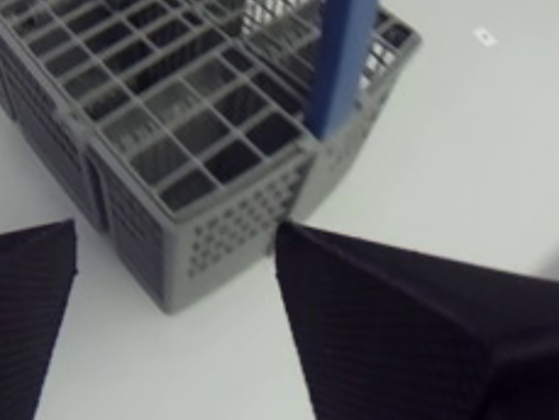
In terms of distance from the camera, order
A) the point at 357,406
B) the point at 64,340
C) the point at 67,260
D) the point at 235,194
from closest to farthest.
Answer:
1. the point at 357,406
2. the point at 67,260
3. the point at 235,194
4. the point at 64,340

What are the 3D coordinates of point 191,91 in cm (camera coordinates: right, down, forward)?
(-3.3, -4.5, 20.5)

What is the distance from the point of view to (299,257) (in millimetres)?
112

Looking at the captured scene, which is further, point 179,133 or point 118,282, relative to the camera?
point 118,282

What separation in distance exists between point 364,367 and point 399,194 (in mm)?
266

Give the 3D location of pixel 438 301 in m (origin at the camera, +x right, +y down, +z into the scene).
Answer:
(0.021, 0.013, 0.071)

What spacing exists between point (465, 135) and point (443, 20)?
0.388 ft

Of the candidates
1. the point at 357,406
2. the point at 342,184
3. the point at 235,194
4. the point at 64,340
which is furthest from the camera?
the point at 342,184

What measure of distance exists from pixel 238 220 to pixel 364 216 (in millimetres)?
141

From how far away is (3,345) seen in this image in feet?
0.264

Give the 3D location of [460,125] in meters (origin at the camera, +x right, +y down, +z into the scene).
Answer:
(0.130, -0.055, 0.381)

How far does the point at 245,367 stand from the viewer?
280 millimetres

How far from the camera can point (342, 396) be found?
10.0 cm

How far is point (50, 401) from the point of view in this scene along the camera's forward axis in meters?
0.252

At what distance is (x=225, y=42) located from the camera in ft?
0.710

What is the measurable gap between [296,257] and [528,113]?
0.352 metres

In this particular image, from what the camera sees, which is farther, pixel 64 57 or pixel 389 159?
pixel 389 159

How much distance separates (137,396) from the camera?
26.2cm

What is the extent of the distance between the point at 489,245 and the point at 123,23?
256mm

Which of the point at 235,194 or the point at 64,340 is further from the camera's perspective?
the point at 64,340

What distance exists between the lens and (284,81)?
212mm

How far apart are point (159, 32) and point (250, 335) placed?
0.525 feet

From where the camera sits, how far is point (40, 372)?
10.3 centimetres
